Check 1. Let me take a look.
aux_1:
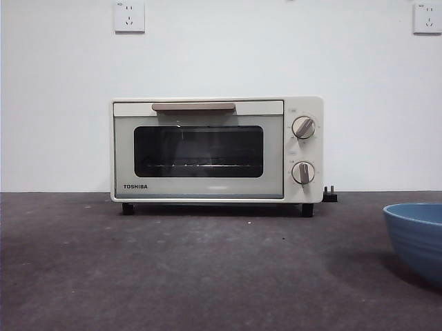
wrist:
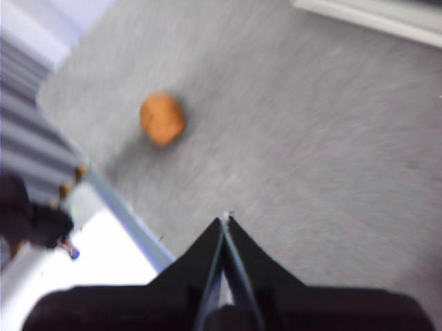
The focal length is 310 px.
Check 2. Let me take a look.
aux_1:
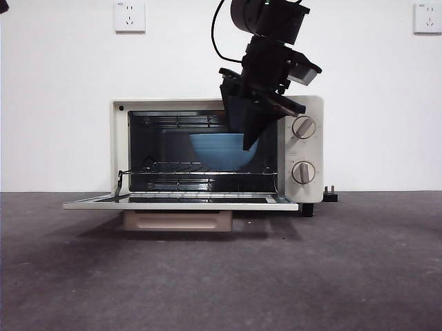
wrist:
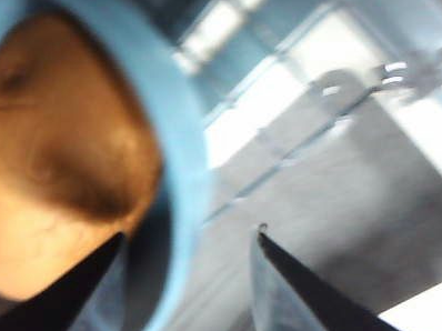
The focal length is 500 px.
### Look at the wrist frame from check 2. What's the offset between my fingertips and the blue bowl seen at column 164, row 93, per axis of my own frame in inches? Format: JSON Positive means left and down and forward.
{"left_in": 0.3, "down_in": -1.6, "forward_in": 0.2}

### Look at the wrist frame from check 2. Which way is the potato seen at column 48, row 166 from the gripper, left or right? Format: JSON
{"result": "left"}

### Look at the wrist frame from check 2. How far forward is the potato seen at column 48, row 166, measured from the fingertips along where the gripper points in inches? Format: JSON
{"result_in": 0.4}

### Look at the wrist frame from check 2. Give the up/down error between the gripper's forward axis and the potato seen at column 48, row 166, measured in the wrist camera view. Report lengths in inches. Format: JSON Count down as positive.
{"down_in": -0.7}

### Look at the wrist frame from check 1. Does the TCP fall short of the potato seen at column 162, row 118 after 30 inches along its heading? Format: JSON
{"result": false}

